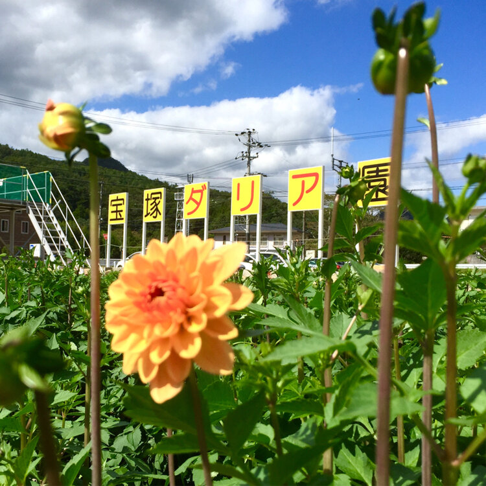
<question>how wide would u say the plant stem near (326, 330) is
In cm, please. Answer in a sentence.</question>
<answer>The plant stem near (326, 330) is roughly 1.1 centimeters across.</answer>
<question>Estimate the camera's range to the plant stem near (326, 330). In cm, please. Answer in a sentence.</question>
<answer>In camera coordinates, the plant stem near (326, 330) has a depth of 119.6 centimeters.</answer>
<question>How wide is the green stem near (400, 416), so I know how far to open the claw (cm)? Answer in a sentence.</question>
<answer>To grasp the green stem near (400, 416), the gripper must open about 1.0 centimeters.</answer>
